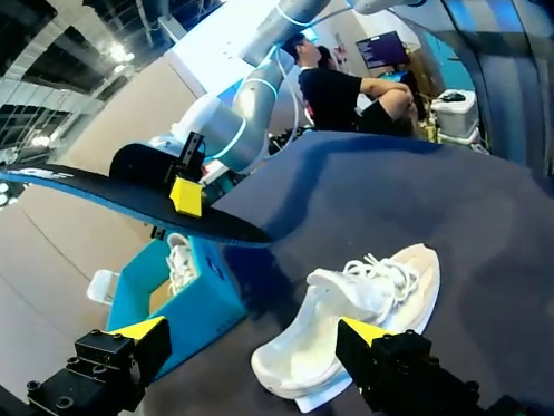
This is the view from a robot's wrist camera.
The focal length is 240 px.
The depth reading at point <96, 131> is 182.3 cm.
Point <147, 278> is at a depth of 67.0 cm.
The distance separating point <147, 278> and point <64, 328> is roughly 143.6 cm.
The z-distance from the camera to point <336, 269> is 41.3 cm.
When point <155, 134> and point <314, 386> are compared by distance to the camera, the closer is point <314, 386>.
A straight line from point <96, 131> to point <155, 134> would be 69.2 cm long.
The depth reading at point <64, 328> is 107.1 cm.
